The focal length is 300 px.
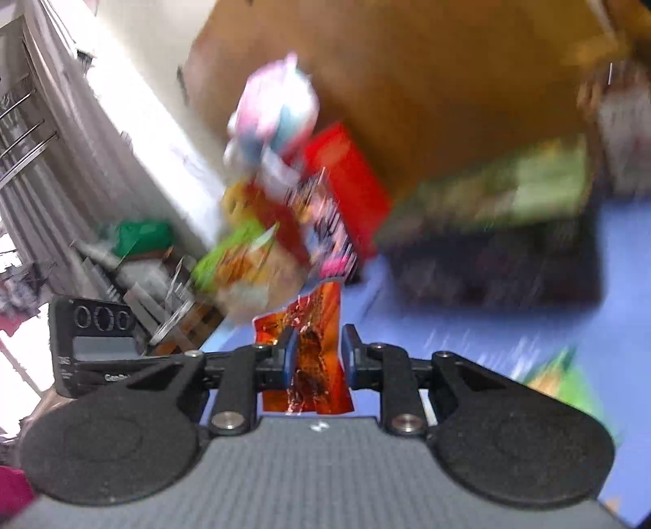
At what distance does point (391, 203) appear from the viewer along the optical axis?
1.701 ft

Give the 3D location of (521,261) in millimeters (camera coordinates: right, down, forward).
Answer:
(158, 0, 195)

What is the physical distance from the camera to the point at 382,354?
0.315 ft

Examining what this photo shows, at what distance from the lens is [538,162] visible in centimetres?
22.6

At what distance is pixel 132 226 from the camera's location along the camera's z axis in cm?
78.5

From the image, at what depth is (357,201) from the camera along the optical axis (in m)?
0.461

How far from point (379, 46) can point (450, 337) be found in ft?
1.296

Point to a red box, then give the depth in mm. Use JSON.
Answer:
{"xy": [349, 179], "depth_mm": 456}

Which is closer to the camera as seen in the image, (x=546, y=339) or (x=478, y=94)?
(x=546, y=339)

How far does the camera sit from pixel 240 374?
7.9 cm

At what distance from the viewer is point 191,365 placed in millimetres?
82

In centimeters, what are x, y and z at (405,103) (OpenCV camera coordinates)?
(13.3, -23.8, 40.1)

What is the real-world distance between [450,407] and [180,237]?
0.970 metres

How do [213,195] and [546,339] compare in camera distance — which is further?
[213,195]

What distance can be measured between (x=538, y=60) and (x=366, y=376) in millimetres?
410

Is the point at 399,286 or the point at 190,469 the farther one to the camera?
the point at 399,286

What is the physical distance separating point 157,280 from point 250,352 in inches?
34.41

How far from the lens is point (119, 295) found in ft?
2.450
